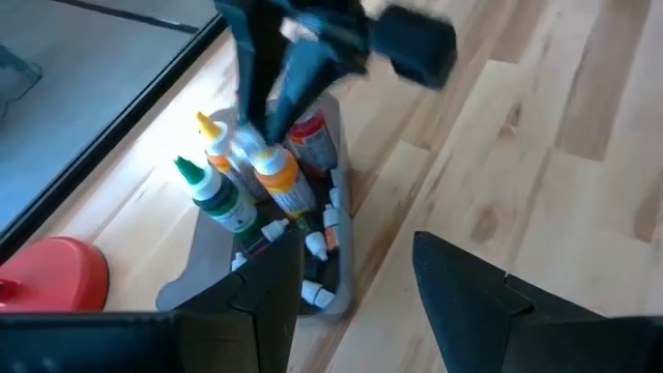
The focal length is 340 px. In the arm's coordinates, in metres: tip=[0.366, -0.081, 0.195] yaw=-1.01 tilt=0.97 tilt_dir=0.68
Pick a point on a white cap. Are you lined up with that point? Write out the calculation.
White cap: pixel (272, 229)
Spot straight below the gripper: (389, 348)
Error right in the picture ≈ -0.100 m
Error up in the picture ≈ 0.104 m
Picture right, in the arm's axes = (cos(yaw), sin(yaw)) = (cos(-1.01), sin(-1.01)) = (0.532, -0.847)
Picture up, in the arm's axes = (-sin(yaw), cos(yaw)) = (0.847, 0.532)
Move = error right * picture right + error up * picture up = -0.100 * (0.532, -0.847) + 0.104 * (0.847, 0.532) = (0.035, 0.140) m
Target = tip + move = (0.366, -0.081) + (0.035, 0.140) = (0.401, 0.059) m
Distance to move = sqrt(0.035^2 + 0.140^2) = 0.144 m
Lined up (within 0.02 m)? 0.144 >= 0.02, so no
